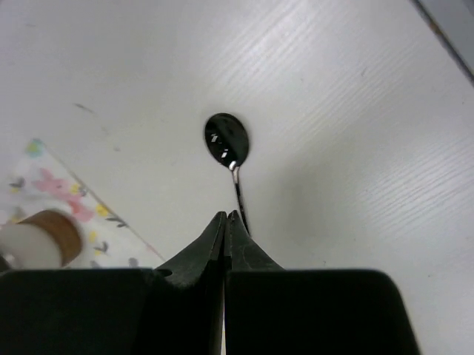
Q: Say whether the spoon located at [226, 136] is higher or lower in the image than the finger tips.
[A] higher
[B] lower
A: [A]
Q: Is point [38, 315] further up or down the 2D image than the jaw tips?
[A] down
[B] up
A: [A]
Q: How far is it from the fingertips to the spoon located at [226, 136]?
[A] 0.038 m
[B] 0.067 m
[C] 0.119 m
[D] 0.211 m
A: [C]
